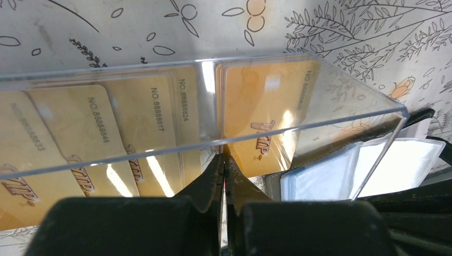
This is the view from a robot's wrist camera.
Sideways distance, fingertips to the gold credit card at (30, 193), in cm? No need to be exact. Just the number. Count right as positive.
-10
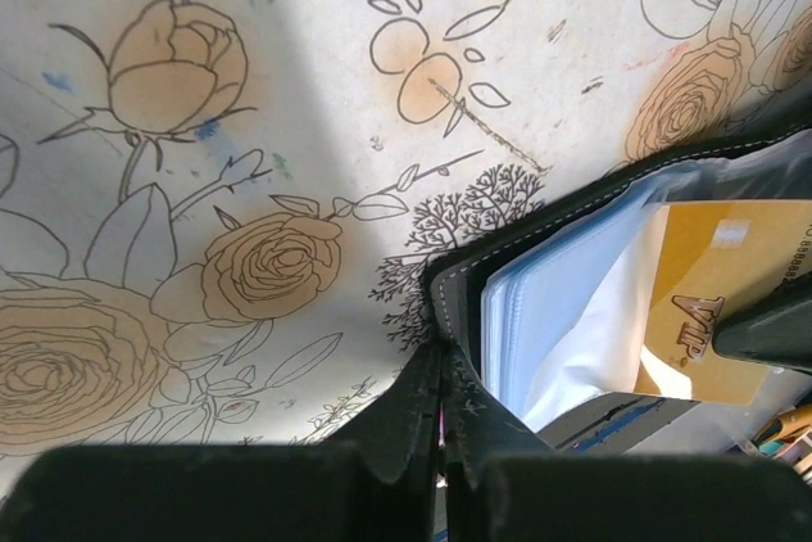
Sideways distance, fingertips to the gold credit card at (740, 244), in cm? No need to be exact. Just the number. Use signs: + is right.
9
